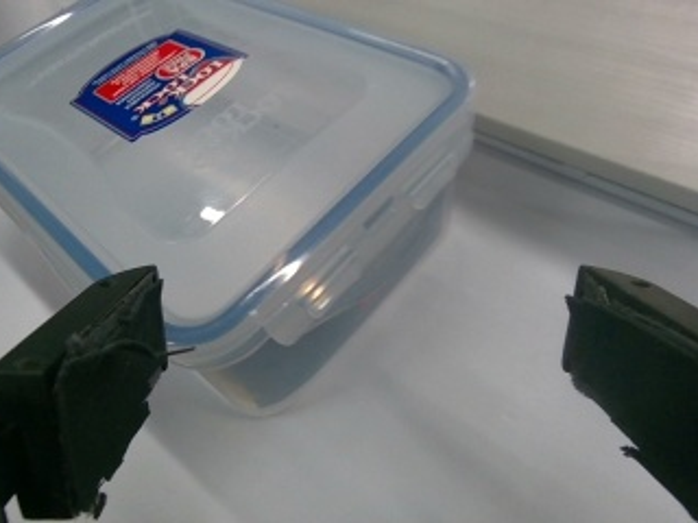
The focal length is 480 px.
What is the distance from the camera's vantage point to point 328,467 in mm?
151

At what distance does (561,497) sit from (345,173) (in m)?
0.112

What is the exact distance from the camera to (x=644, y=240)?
0.182 metres

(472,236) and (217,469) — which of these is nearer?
(217,469)

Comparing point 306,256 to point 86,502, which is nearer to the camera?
point 86,502

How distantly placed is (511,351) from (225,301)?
10.2 cm

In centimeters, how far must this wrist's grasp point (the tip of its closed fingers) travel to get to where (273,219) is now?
3.1

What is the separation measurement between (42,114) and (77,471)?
149 millimetres

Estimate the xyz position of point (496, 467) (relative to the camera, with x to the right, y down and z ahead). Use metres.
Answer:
(0.044, 0.062, 0.145)

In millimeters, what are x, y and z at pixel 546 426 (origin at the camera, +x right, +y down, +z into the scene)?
(61, 51, 150)

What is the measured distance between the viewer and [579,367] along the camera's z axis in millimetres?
92

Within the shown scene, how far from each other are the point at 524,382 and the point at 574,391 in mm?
15

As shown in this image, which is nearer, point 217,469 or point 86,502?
point 86,502

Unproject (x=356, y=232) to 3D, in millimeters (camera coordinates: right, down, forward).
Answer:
(2, -8, 126)

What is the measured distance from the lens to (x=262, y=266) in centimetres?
11.6

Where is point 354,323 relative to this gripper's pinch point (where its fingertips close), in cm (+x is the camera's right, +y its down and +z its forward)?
(-0.1, 1.7, 6.6)

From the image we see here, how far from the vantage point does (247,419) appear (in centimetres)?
16.3

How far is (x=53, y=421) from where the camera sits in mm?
59

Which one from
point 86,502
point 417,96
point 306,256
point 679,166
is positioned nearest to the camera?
point 86,502

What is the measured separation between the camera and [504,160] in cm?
21.4

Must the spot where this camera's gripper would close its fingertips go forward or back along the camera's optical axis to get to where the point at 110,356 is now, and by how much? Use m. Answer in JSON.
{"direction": "back", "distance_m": 0.043}

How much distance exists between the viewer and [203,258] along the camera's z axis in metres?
0.120

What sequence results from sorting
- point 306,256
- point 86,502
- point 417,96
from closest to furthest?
1. point 86,502
2. point 306,256
3. point 417,96

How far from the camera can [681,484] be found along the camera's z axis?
0.231 ft

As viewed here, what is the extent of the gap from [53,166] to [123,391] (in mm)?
108

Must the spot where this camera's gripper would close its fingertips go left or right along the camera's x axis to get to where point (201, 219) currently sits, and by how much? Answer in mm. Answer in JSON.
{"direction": "left", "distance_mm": 43}

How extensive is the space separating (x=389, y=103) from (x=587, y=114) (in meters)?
0.105
